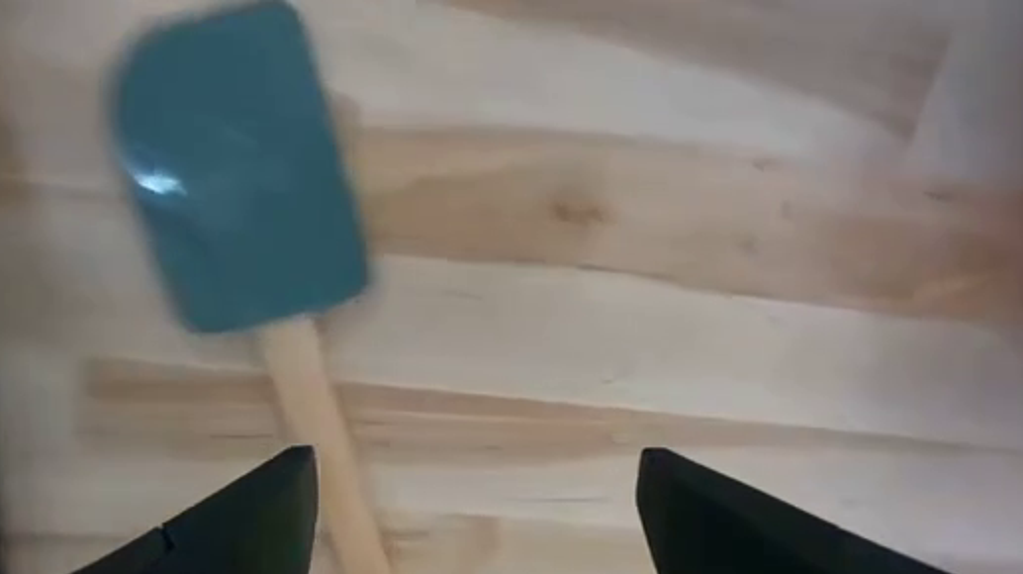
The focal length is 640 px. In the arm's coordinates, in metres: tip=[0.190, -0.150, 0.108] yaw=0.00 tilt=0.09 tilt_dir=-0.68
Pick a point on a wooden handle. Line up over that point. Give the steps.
Wooden handle: at (289, 337)
Going straight down, the gripper lands at: (430, 289)
Gap right in the image ≈ -0.047 m
Gap up in the image ≈ -0.015 m
Image right, in the arm's axes = (cos(yaw), sin(yaw)) = (cos(0.00), sin(0.00)) = (1.000, 0.000)
Image up, in the arm's axes = (-sin(yaw), cos(yaw)) = (0.000, 1.000)
Move = gap right · image right + gap up · image up = -0.047 · (1.000, 0.000) + (-0.015) · (0.000, 1.000) = (-0.047, -0.015) m
Target = tip + move = (0.190, -0.150) + (-0.047, -0.015) = (0.143, -0.165) m
Length of the move = √((-0.047)² + (-0.015)²) = 0.049 m
Lined up already (within 0.02 m)? 0.049 ≥ 0.02, so no
